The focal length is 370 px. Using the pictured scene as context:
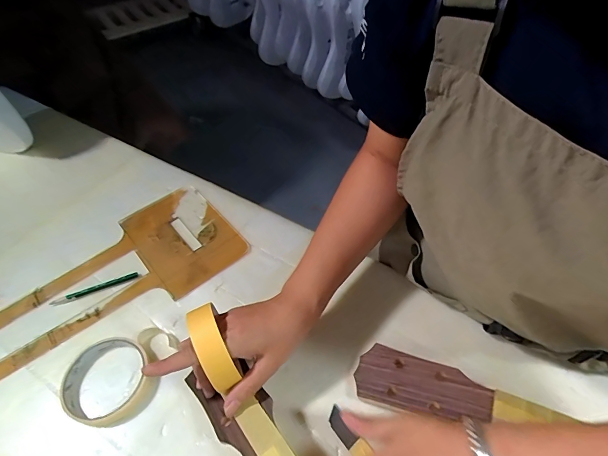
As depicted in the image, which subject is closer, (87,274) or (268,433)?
(268,433)

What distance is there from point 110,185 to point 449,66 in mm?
544

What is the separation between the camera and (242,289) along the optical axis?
474 millimetres

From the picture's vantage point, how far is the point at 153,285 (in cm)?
46.7

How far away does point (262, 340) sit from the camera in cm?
33.6

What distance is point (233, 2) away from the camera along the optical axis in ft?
5.490

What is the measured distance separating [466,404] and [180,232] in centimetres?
40.0

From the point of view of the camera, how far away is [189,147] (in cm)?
119.7

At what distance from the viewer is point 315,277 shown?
372 millimetres

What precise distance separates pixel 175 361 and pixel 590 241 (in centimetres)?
31.0

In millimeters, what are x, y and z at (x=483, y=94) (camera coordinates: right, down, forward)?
(96, -71, 199)

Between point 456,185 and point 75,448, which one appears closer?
point 456,185

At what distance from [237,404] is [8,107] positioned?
577 mm

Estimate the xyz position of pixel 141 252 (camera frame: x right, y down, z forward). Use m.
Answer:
(-0.218, 0.034, 0.496)

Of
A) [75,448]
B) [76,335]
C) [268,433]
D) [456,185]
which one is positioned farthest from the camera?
[76,335]

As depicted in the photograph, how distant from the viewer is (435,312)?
43.8cm

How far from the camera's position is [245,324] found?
0.341 meters

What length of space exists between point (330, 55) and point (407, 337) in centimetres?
123.1

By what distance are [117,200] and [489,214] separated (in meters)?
0.552

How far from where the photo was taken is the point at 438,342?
42.0 cm

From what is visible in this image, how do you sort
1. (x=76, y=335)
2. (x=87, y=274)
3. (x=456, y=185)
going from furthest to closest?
(x=87, y=274) > (x=76, y=335) > (x=456, y=185)

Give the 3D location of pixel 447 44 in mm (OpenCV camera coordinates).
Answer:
(79, -100, 203)

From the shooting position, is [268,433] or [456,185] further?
[268,433]
